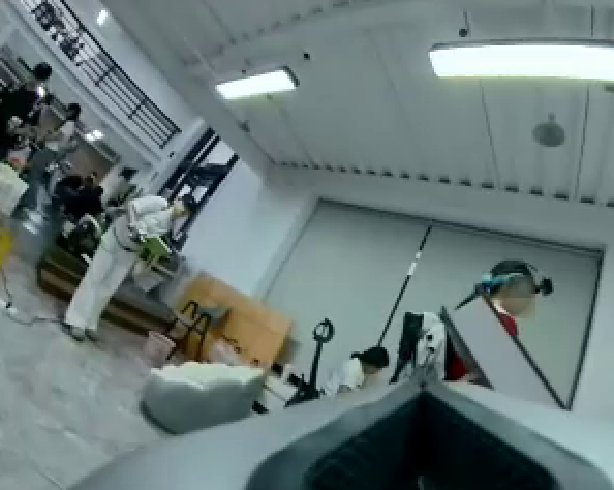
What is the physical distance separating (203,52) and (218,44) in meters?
0.313

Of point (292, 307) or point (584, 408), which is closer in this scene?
point (584, 408)

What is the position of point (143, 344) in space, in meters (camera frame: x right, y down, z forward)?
(-1.523, 0.884, 2.850)

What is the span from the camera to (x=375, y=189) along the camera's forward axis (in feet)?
10.627

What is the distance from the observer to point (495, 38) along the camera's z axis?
4.162 ft

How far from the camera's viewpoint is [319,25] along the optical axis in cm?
178.5

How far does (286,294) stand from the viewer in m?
3.436

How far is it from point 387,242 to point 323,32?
77.68 inches

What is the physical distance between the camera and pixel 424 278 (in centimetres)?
262.3

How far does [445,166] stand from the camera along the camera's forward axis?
2.519 m

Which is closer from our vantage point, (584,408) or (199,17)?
(584,408)

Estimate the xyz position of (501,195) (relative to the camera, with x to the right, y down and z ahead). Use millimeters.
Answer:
(1680, -448, 2346)

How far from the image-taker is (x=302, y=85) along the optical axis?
2626mm

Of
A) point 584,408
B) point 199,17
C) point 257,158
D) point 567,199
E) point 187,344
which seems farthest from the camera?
point 257,158

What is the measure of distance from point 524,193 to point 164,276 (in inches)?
169.90

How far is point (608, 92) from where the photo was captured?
1048 millimetres

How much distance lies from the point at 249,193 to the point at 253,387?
3.123m

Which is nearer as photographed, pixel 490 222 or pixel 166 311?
pixel 490 222

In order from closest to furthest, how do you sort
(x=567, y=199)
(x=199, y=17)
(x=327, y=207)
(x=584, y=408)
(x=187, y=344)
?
1. (x=584, y=408)
2. (x=567, y=199)
3. (x=199, y=17)
4. (x=187, y=344)
5. (x=327, y=207)

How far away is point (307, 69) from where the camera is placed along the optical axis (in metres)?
2.406

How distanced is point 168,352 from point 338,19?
2.799 metres

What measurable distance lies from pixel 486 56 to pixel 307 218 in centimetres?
284.6

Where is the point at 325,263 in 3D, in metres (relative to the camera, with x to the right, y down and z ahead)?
(0.190, 0.198, 3.350)
